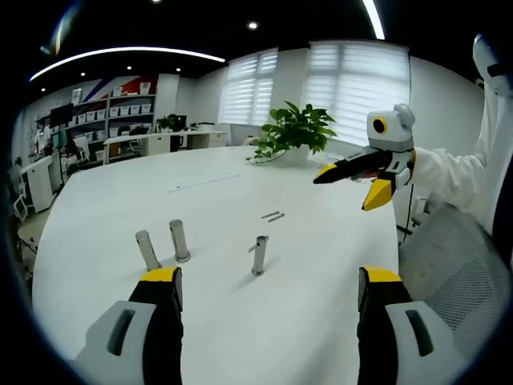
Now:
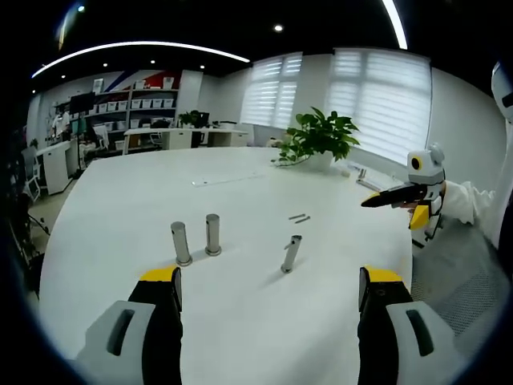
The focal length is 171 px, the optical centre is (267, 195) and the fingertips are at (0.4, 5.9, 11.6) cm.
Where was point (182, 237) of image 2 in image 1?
[148, 245]
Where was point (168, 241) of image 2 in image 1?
[137, 251]
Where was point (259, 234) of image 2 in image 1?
[229, 236]
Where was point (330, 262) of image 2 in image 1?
[305, 261]
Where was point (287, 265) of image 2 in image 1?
[257, 268]
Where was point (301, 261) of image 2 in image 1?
[274, 261]
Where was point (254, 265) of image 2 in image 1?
[223, 269]
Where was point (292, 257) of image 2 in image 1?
[261, 259]
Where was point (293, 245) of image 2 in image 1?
[259, 246]
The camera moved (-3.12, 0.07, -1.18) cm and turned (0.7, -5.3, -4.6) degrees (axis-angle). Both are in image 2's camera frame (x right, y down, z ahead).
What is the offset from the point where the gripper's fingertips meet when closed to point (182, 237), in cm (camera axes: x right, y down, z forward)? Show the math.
Same point in image 1: (148, 245)
Lens distortion: too large to triangulate
Estimated depth ≈ 19.7 cm
Right of the camera ≈ -11.0 cm
Down from the camera ≈ 5.4 cm
Offset = (right, down, depth) − fingertips = (-11.0, 5.4, 19.7) − (0.4, 5.9, 11.6) = (-11.4, -0.5, 8.1) cm
If I closed now, would that point be between the fingertips? no
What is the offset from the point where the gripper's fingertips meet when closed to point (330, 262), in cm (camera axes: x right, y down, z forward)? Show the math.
Same point in image 1: (305, 261)
Lens distortion: too large to triangulate
Estimated depth ≈ 26.7 cm
Right of the camera ≈ 10.9 cm
Down from the camera ≈ 11.6 cm
Offset = (right, down, depth) − fingertips = (10.9, 11.6, 26.7) − (0.4, 5.9, 11.6) = (10.5, 5.7, 15.1) cm
If I closed now, would that point be between the fingertips? no
